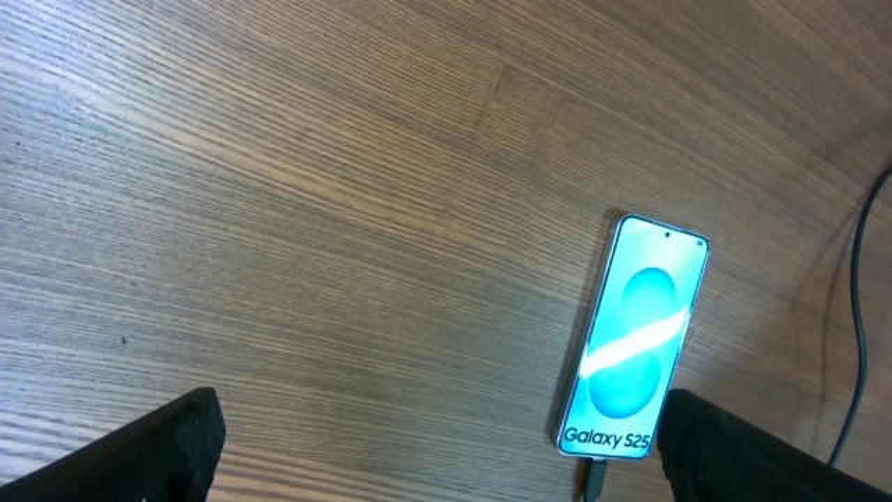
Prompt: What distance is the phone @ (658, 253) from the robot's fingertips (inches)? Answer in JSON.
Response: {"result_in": 8.4}

